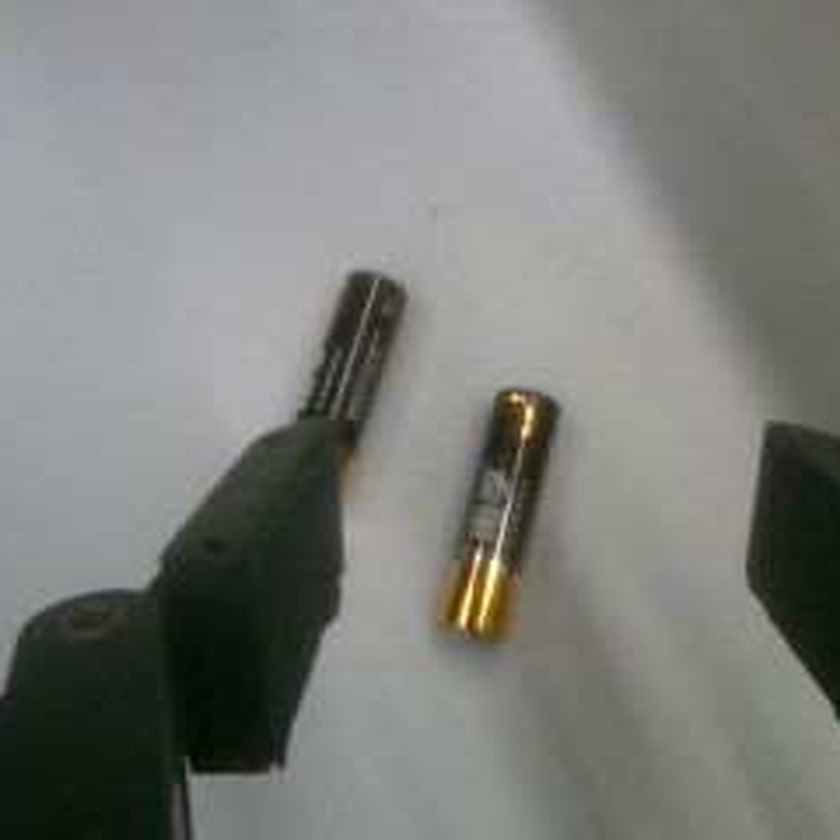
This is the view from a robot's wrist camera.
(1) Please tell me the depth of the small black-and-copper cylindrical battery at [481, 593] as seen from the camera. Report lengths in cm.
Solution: 14.2 cm
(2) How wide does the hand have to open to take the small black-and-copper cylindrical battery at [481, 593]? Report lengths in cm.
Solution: 1.3 cm
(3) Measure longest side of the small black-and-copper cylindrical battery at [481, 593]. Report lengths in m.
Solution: 0.048 m
